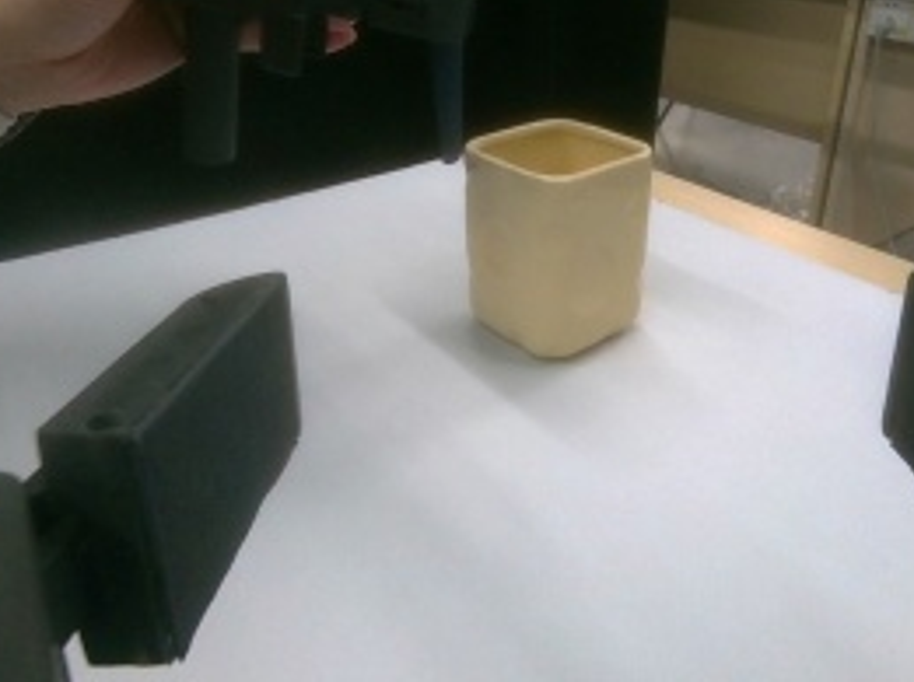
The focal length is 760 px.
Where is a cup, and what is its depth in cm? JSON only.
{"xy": [586, 292], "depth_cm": 40.1}
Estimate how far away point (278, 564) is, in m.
0.30
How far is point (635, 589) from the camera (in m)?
0.29
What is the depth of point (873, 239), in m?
1.97
